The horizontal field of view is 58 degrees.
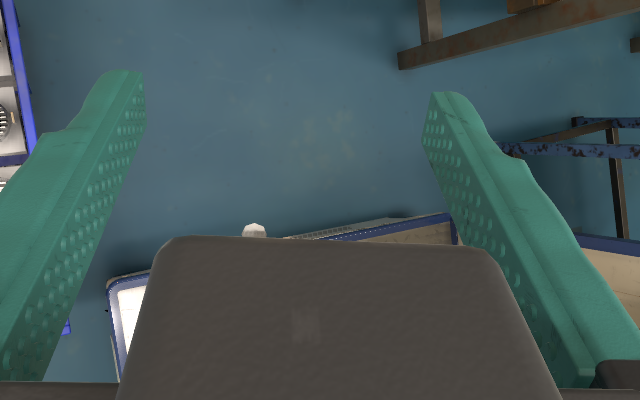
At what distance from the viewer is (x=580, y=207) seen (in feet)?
5.604

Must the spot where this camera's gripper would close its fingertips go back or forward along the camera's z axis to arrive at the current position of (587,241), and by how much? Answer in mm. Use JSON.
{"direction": "forward", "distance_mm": 804}

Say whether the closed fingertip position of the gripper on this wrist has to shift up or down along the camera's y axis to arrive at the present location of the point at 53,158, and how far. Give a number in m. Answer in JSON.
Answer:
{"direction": "down", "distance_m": 0.018}

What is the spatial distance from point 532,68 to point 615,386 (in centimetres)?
166.0

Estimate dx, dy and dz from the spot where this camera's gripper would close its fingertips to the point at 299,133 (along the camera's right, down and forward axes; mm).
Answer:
(-38, -126, 1149)

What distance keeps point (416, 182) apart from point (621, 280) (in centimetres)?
61.0

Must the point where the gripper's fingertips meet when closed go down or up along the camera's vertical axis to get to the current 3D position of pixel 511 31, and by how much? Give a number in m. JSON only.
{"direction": "up", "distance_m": 0.285}

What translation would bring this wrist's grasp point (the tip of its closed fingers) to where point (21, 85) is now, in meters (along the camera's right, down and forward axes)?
(-0.400, -0.130, 0.617)

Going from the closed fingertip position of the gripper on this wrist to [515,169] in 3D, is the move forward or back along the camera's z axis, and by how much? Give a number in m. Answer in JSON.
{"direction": "back", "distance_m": 0.036}

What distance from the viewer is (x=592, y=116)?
1706mm

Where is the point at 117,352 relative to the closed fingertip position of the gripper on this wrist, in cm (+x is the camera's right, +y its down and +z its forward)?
(-35.3, 30.0, 85.7)

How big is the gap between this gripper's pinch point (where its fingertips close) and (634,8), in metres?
0.861

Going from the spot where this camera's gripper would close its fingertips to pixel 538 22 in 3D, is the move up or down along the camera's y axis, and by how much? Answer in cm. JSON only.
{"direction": "up", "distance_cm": 28.4}

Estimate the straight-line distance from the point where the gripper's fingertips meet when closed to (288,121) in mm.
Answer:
1147

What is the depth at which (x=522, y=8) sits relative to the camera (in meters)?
1.005

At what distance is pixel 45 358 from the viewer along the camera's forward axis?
3.70 inches

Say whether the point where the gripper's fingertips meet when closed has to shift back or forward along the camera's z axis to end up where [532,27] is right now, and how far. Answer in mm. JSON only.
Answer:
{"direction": "forward", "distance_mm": 848}

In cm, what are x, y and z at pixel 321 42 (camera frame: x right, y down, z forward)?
(0.3, -36.4, 132.4)

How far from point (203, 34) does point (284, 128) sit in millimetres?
266

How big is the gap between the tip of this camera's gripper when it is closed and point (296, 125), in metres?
1.154
